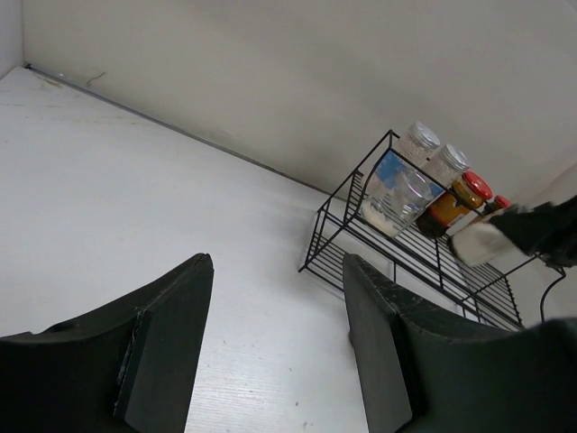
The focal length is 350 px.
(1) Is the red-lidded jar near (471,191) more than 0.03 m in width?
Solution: yes
